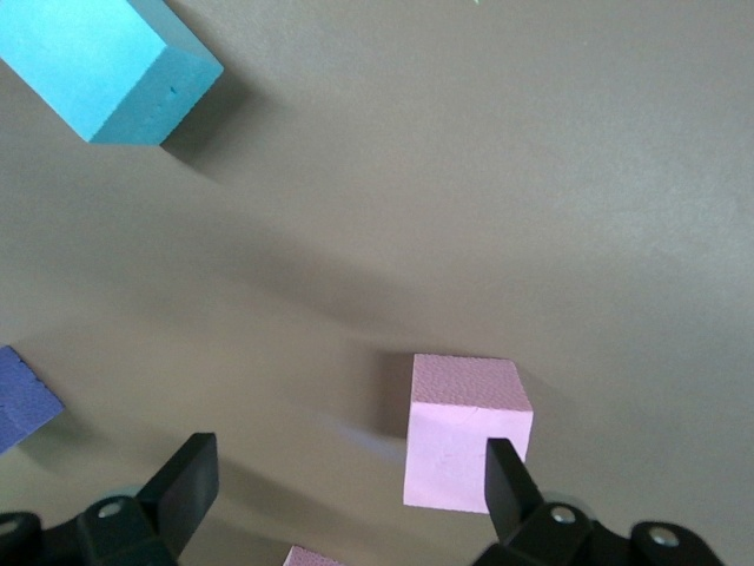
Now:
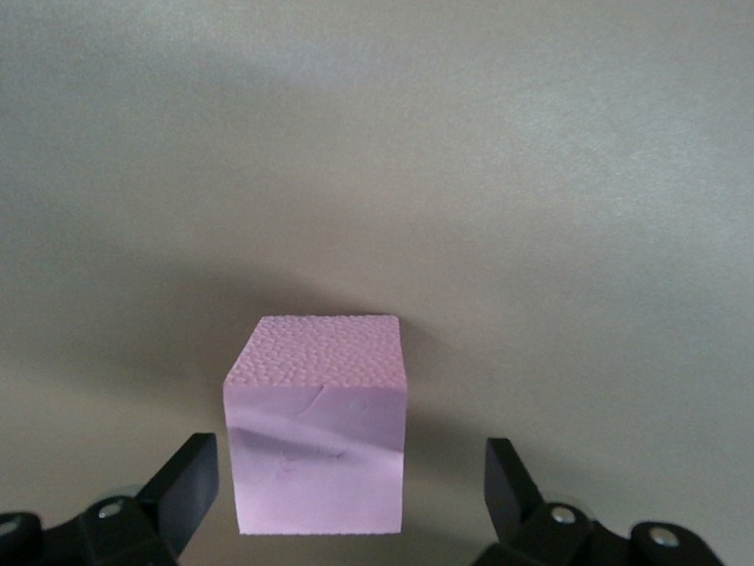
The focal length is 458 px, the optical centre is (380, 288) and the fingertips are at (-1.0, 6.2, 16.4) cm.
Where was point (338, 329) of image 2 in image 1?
[473, 368]
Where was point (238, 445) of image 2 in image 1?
[413, 442]
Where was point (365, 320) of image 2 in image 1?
[490, 362]
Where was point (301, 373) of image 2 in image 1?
[459, 398]
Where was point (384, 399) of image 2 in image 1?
[517, 420]
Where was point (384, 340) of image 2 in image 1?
[508, 378]
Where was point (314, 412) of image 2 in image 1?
[469, 425]
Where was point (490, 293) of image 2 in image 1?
[583, 349]
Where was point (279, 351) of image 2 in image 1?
[438, 381]
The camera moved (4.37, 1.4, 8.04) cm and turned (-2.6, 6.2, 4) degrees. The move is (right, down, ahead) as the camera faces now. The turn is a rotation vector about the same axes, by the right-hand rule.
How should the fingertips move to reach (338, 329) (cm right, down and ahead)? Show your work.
Same point in image 1: (473, 368)
Lens distortion: small
Without the rotation = (473, 368) rotated by (2.6, -6.2, -4) degrees = (426, 341)
Parallax in x = 426 − 338 = 88 px
Pixels from centre = 426 − 380 = 46 px
Depth = (focal length × move right − pixels from centre × move ahead) / parallax = (458 × 4.37 − 46 × 8.04) / 88 = (2001.46 − 369.84) / 88 = 1631.62 / 88 = 18.5 cm
Right of the camera = (x − centre x) × depth / focal length = (338 − 380) × 18.5 / 458 = -1.7 cm
Down from the camera = (y − centre y) × depth / focal length = (329 − 288) × 18.5 / 458 = 1.7 cm
Offset = (right, down, depth) − fingertips = (-1.7, 1.7, 18.5) − (-1.0, 6.2, 16.4) = (-0.7, -4.5, 2.1) cm
Would the fingertips close on that exact spot? no
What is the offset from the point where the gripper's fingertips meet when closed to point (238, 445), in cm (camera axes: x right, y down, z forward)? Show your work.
Same point in image 1: (413, 442)
Lens distortion: small
Without the rotation = (413, 442) rotated by (2.6, -6.2, -4) degrees = (373, 418)
Parallax in x = 373 − 238 = 135 px
Pixels from centre = 373 − 380 = -7 px
Depth = (focal length × move right − pixels from centre × move ahead) / parallax = (458 × 4.37 − (-7) × 8.04) / 135 = (2001.46 − (-56.28)) / 135 = 2057.74 / 135 = 15.2 cm
Right of the camera = (x − centre x) × depth / focal length = (238 − 380) × 15.2 / 458 = -4.7 cm
Down from the camera = (y − centre y) × depth / focal length = (445 − 288) × 15.2 / 458 = 5.2 cm
Offset = (right, down, depth) − fingertips = (-4.7, 5.2, 15.2) − (-1.0, 6.2, 16.4) = (-3.7, -1.0, -1.2) cm
Would the fingertips close on that exact spot? maybe
